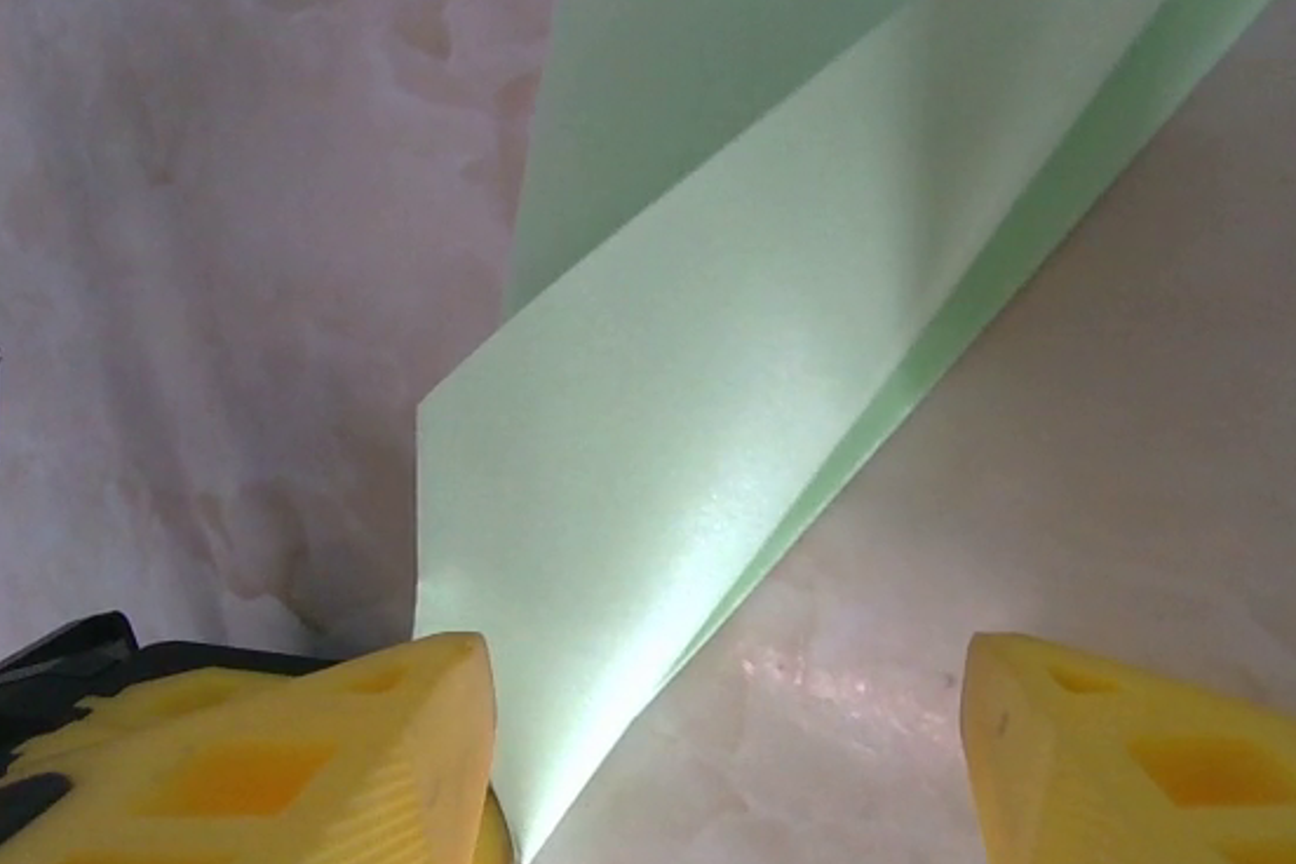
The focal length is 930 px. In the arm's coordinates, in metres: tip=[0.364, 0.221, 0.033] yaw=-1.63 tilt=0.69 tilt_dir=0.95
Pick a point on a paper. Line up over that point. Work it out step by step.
Paper: pixel (771, 367)
Where the gripper would land: (833, 608)
Error right in the picture ≈ -0.008 m
Error up in the picture ≈ 0.030 m
Picture right, in the arm's axes = (cos(yaw), sin(yaw)) = (cos(-1.63), sin(-1.63)) = (-0.059, -0.998)
Picture up, in the arm's axes = (-sin(yaw), cos(yaw)) = (0.998, -0.059)
Move = error right * picture right + error up * picture up = -0.008 * (-0.059, -0.998) + 0.030 * (0.998, -0.059) = (0.030, 0.006) m
New position = tip + move = (0.364, 0.221) + (0.030, 0.006) = (0.394, 0.227) m
Distance to move = sqrt(0.030^2 + 0.006^2) = 0.031 m
Lined up already (within 0.02 m)? 0.031 >= 0.02, so no
